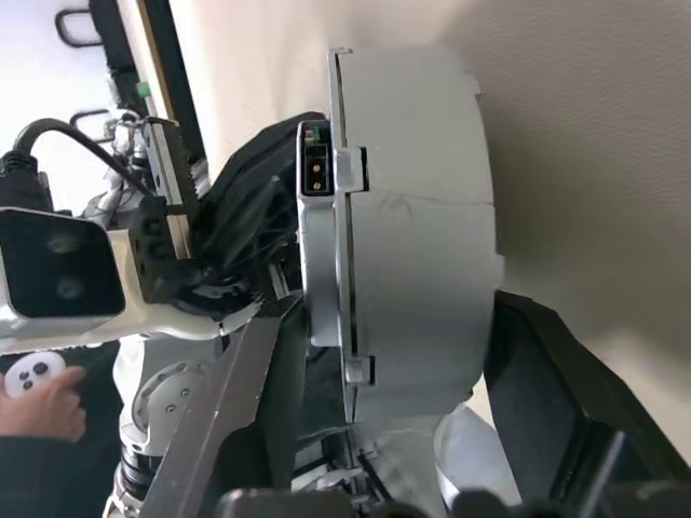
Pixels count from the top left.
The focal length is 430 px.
Out of the spot at pixel (131, 272) and the spot at pixel (468, 142), the one further from the camera is the spot at pixel (131, 272).
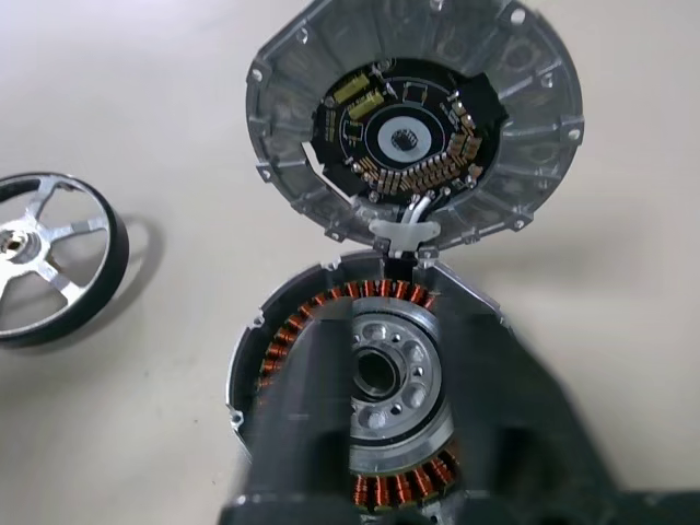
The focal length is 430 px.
Out of the spot at pixel (410, 37) and the spot at pixel (348, 214), the one further from the camera is the spot at pixel (348, 214).
